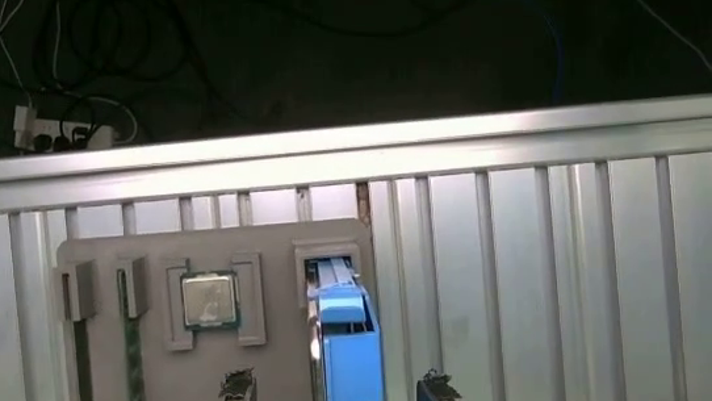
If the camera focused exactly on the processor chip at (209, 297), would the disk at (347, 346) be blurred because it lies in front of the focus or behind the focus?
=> in front of the focus
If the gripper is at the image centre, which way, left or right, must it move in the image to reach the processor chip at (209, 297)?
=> left
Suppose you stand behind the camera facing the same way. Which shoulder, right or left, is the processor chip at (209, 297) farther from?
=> right
